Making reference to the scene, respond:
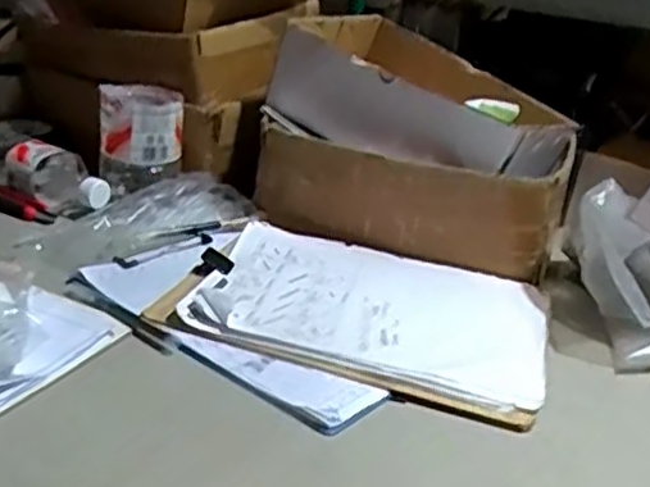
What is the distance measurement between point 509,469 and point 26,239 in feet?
1.756

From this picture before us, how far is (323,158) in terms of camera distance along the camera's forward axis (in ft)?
2.625

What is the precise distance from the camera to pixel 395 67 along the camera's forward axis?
0.992 metres

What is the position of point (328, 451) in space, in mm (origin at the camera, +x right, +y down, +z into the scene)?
(3, 143, 546)

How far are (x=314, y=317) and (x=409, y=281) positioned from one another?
0.125 meters

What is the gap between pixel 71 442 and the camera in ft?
1.690

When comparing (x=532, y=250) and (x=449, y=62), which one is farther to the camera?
(x=449, y=62)

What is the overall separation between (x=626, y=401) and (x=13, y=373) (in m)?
0.468

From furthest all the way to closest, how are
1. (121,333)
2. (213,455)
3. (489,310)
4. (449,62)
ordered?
(449,62) → (489,310) → (121,333) → (213,455)

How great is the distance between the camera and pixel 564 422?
0.594 meters

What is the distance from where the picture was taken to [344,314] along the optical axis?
2.264 ft

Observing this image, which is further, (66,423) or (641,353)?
(641,353)

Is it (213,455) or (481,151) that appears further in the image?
(481,151)

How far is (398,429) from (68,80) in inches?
27.05

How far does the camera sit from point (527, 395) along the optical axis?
62.1 centimetres

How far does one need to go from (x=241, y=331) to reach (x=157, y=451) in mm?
150

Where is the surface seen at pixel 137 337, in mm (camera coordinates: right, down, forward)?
(-152, 76, 640)

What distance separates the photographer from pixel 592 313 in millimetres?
783

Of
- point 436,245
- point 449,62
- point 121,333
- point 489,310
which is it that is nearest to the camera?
point 121,333

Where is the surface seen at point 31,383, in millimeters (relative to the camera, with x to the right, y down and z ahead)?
(-212, 101, 566)

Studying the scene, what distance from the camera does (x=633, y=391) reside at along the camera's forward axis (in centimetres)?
66.0

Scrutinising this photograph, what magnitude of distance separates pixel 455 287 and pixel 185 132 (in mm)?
325

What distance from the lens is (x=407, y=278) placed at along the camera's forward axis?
2.527 ft
